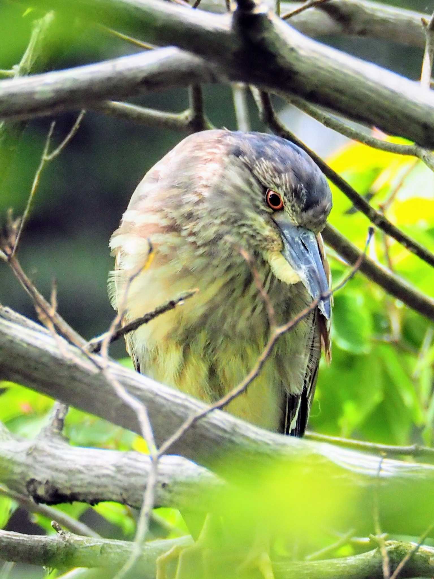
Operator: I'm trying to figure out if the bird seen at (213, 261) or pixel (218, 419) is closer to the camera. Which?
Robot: Pixel (218, 419) sits closer.
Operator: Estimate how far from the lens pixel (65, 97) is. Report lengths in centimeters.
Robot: Estimated at 41.0 centimeters.
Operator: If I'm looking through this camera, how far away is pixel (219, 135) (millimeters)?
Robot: Roughly 740 millimeters.
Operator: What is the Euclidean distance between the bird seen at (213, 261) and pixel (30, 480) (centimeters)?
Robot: Approximately 20.0 centimeters.
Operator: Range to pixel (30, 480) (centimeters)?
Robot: 56.3 centimeters or so.
